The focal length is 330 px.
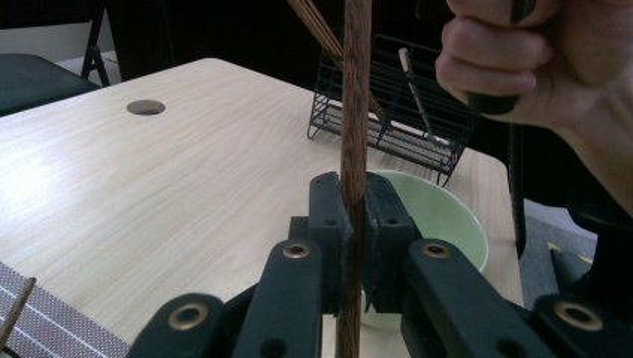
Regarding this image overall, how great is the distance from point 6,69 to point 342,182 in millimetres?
1248

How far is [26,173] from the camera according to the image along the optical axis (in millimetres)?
316

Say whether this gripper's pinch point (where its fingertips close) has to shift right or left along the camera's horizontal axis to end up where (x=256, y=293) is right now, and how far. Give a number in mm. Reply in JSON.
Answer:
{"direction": "left", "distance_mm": 21}

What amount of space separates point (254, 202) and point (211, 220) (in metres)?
0.051

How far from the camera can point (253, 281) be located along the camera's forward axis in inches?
10.67

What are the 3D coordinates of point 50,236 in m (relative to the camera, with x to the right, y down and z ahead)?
(-0.222, 0.048, 0.266)

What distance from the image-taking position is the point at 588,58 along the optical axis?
0.160m

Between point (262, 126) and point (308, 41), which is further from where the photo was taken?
point (308, 41)

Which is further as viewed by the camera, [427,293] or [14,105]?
[14,105]

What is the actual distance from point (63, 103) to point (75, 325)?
0.338 meters

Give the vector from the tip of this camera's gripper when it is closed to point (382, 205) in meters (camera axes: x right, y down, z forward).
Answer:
(0.008, 0.000, -0.027)

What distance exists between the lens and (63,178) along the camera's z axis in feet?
1.053

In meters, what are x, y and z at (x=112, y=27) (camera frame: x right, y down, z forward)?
(-0.831, -0.615, 1.304)

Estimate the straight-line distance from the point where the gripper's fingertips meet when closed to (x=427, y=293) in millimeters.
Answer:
55

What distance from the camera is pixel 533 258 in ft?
4.157

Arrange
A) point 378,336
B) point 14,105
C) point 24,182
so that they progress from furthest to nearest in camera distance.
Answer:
1. point 14,105
2. point 24,182
3. point 378,336

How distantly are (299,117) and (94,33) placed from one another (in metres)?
0.785

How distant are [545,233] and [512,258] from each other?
53.08 inches

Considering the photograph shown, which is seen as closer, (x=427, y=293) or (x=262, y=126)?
(x=427, y=293)

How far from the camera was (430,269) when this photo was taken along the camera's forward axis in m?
0.065

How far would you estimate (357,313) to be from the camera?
88 millimetres

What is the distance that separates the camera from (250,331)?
0.164 ft

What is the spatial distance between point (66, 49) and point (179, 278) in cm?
165.9

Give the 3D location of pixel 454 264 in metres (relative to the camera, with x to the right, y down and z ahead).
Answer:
(0.028, 0.018, 0.066)

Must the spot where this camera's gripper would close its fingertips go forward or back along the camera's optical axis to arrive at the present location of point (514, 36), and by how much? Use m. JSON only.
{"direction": "forward", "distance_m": 0.039}

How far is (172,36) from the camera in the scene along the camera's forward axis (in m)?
1.452

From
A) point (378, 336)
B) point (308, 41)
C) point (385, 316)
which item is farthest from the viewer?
point (308, 41)
